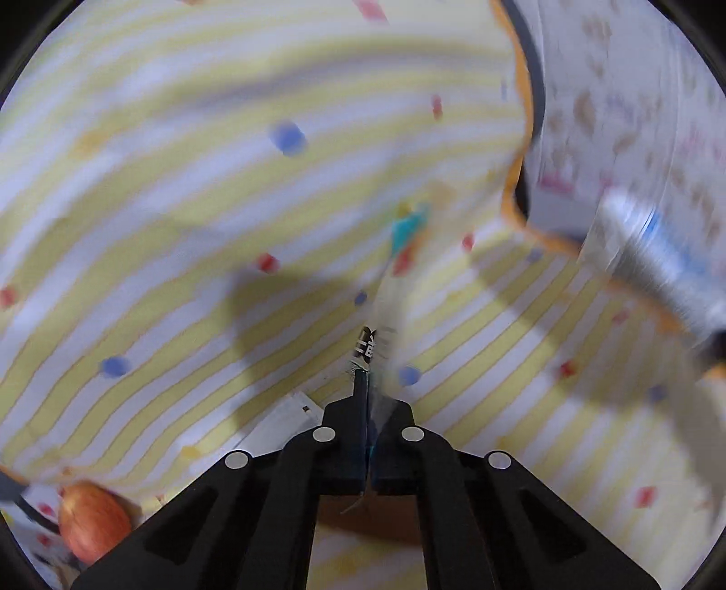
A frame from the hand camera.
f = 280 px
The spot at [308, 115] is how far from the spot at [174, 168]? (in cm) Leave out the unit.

6.4

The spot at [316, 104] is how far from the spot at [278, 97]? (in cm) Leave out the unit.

1.9

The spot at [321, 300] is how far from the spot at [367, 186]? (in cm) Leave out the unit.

7.3

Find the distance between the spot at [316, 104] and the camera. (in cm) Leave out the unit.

10.4

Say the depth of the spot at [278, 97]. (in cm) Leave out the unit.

9.3

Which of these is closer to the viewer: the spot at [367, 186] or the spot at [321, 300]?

spot at [367, 186]

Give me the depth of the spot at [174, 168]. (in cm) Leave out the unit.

8.1

